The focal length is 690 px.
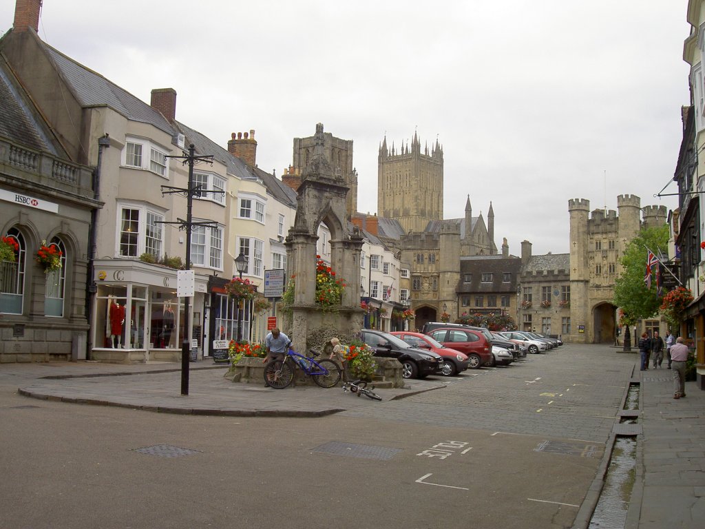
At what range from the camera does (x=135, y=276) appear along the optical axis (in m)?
25.5

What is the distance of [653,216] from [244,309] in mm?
59494

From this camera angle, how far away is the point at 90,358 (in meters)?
24.6

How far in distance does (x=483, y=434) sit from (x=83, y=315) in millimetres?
17035

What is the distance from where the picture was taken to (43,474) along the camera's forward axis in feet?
22.8

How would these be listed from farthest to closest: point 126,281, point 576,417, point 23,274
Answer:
point 126,281, point 23,274, point 576,417

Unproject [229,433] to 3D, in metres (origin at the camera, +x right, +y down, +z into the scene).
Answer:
(-1.84, 2.52, 10.24)

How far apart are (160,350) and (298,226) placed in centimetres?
1220

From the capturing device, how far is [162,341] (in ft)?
94.9

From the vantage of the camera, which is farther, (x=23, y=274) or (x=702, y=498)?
(x=23, y=274)

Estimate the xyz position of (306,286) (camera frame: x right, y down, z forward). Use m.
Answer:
(-1.25, 0.58, 18.42)

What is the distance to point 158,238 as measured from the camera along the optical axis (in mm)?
28016

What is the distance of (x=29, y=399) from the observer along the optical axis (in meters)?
13.1

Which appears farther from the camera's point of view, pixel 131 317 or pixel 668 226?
pixel 668 226

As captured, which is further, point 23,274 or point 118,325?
point 118,325

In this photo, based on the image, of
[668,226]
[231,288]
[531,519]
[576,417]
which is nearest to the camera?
[531,519]

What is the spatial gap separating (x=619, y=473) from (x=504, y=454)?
1.52 meters

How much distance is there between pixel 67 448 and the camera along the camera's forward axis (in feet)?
27.1

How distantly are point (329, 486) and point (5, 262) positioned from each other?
17.0 metres

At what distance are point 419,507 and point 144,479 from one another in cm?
281

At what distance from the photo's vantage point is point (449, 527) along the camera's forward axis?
6.07m

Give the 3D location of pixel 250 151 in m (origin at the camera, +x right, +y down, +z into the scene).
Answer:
(-6.55, -7.26, 43.97)

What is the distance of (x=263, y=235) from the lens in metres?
37.5
